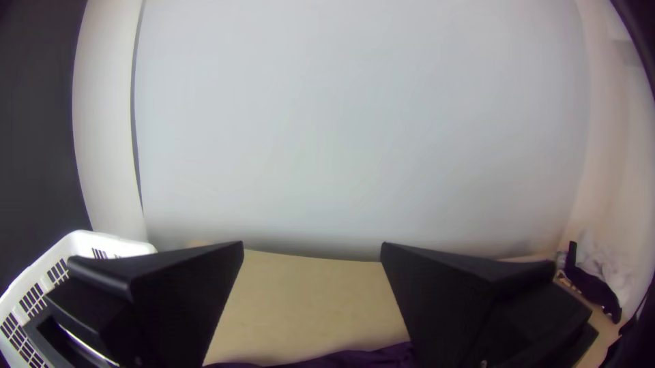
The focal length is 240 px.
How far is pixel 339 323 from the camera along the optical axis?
1.027 feet

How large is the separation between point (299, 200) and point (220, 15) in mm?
598

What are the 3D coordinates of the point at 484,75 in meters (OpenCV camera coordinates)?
(0.483, -0.314, 0.467)

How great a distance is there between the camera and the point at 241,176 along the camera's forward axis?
652mm

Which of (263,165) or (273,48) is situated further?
(263,165)

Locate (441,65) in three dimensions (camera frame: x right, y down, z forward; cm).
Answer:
(33.8, -32.1, 48.2)

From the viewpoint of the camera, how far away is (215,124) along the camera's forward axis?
613mm

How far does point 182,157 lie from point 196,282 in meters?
0.711

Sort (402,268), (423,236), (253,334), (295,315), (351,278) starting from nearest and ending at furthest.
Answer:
(402,268), (253,334), (295,315), (351,278), (423,236)

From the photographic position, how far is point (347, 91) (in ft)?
1.773

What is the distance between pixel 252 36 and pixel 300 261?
57.4cm

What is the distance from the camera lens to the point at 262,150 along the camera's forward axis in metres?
0.618

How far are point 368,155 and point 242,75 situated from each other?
39.5 cm

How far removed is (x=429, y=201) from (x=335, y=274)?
361 millimetres

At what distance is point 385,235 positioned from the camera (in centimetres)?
65.4

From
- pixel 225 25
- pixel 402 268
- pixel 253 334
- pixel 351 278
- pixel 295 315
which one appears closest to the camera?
pixel 402 268

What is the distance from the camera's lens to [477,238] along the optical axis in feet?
2.048

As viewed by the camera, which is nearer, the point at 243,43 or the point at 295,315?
the point at 295,315

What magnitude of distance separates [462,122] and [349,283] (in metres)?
0.500

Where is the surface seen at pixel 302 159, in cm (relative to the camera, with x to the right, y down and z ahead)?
(-2.2, -7.7, 61.1)

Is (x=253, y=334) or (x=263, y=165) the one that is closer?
(x=253, y=334)

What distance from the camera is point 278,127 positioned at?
0.592 metres

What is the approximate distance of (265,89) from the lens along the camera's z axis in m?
0.565
